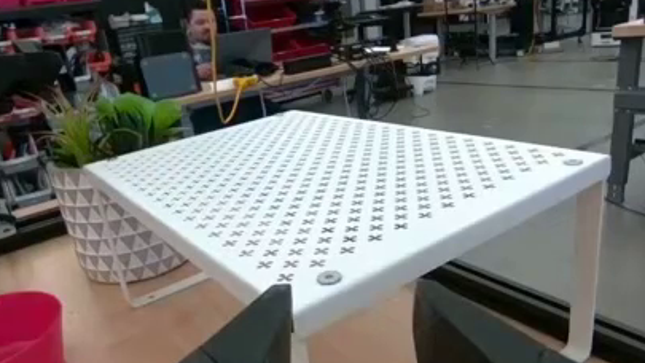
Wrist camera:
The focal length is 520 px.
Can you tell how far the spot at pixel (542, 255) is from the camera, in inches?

Depth: 82.3 inches.

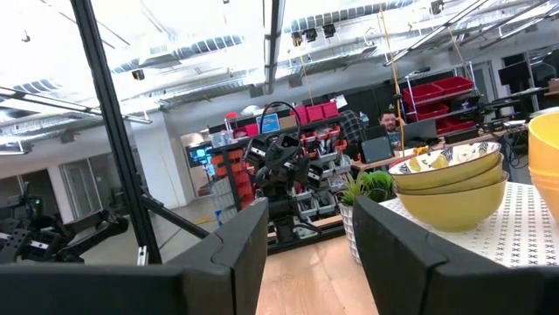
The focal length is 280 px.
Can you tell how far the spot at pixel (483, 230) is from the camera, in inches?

Depth: 11.9 inches.

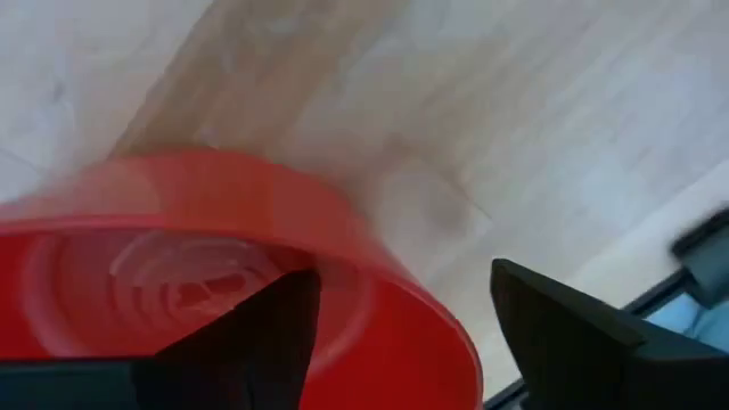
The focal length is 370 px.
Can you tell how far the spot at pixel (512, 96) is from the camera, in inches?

Depth: 3.5 inches.

